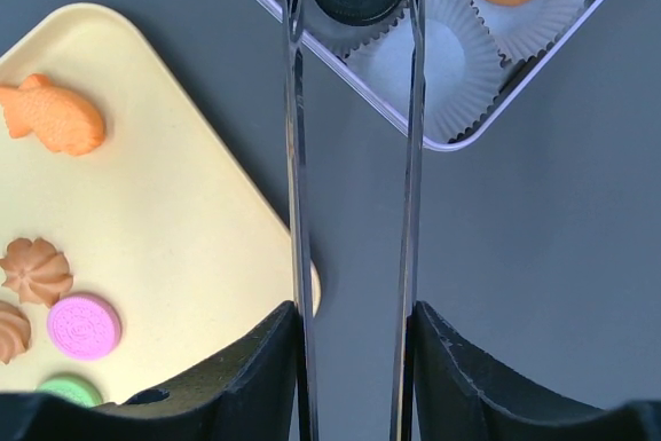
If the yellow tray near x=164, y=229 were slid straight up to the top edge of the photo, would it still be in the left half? yes
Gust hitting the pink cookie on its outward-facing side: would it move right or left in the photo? right
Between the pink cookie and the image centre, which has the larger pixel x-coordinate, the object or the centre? the centre
